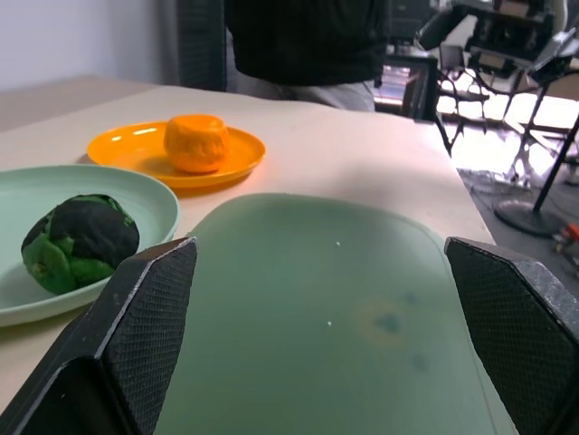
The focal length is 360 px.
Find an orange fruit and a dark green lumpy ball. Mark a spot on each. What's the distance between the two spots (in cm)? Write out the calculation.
Orange fruit: at (195, 140), depth ≈ 35.9 cm
Dark green lumpy ball: at (77, 245), depth ≈ 19.1 cm
Gap in the image plane ≈ 9.5 cm
Depth gap = 35.9 − 19.1 = 16.8 cm
Straight-line distance = √(gap in the image plane² + depth gap²) = √(9.5² + 16.8²) = 19.3 cm
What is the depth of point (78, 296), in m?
0.191
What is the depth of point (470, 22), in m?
0.300
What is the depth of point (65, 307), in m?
0.192
